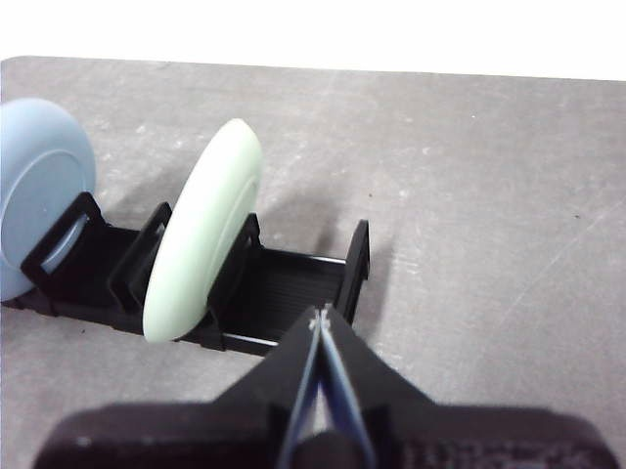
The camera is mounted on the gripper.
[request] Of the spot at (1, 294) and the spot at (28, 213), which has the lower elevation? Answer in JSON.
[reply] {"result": "spot at (1, 294)"}
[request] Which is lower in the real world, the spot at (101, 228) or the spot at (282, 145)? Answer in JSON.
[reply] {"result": "spot at (282, 145)"}
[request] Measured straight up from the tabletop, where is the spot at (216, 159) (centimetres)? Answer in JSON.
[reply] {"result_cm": 19.2}
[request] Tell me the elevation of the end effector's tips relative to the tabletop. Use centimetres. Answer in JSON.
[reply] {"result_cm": 25.8}
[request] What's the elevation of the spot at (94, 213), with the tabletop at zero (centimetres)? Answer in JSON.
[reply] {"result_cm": 4.8}
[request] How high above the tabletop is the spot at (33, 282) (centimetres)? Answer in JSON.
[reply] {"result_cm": 5.4}
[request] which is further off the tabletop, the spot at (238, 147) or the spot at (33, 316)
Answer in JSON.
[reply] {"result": "spot at (238, 147)"}
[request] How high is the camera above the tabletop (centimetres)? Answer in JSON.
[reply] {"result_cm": 37.5}
